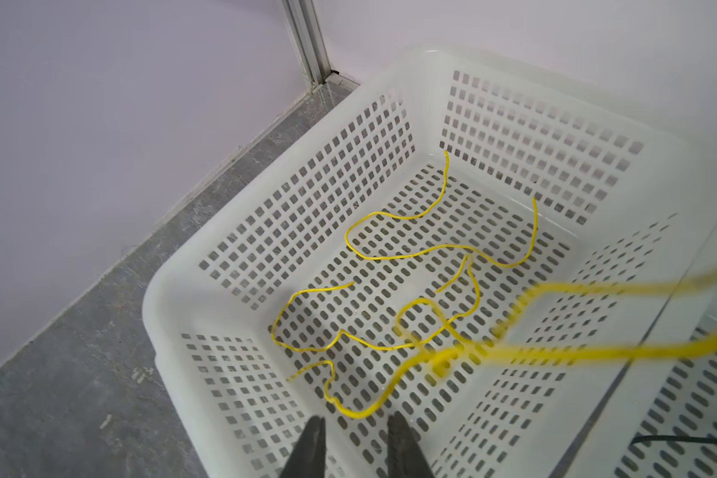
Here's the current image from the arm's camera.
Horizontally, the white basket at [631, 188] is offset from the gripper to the right.
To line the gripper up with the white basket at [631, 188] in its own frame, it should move 210 millimetres right and 30 millimetres up.
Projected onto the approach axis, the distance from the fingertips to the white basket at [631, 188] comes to 162 millimetres.
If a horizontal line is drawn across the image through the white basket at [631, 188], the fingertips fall below it.
